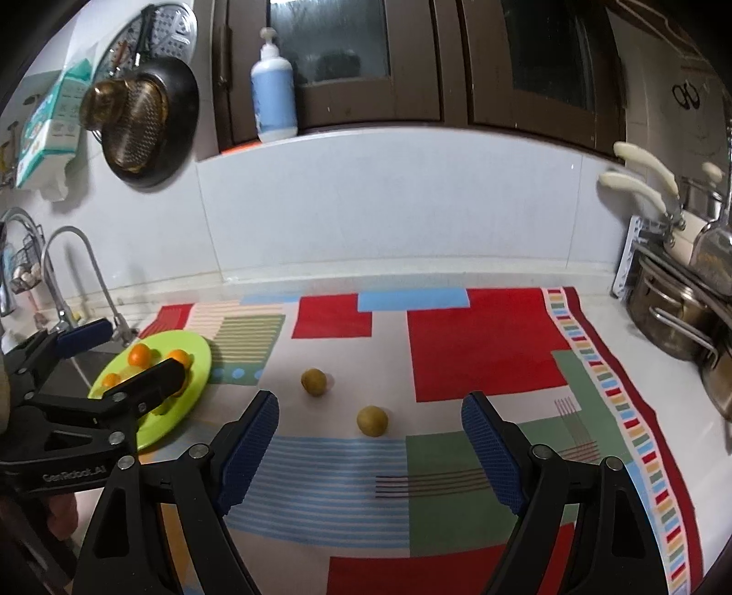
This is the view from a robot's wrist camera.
If I drew a straight line from the patterned mat seen at (x=485, y=348) to the spot at pixel (x=227, y=443), how long would it be? Round it.
30 centimeters.
So how far away from us is the patterned mat seen at (x=485, y=348) in this picture? Round it.
32 centimeters.
Please estimate how far the spot at pixel (x=199, y=348) lies from the green plate seen at (x=201, y=366). Round it.
4 centimeters.
How far does the camera sit from the spot at pixel (x=386, y=422)? Round it.
23 centimeters.
